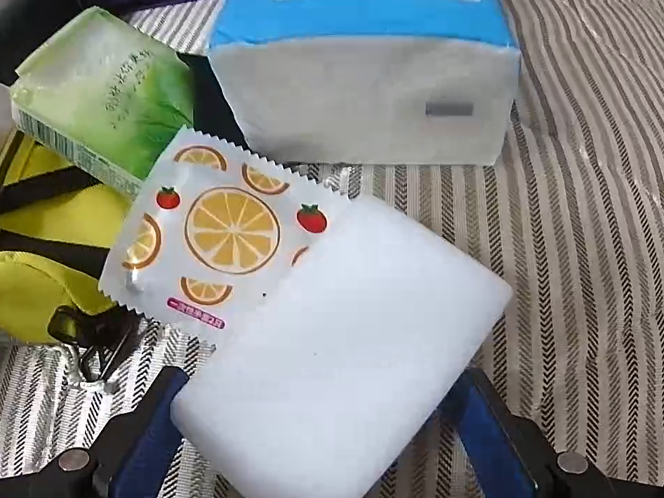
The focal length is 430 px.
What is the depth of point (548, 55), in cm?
17.9
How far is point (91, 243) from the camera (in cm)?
13.7
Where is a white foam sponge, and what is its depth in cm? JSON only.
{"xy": [306, 406], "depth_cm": 8.9}
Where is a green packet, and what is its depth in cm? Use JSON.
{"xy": [103, 93], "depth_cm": 12.4}
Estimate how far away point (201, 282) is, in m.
0.12
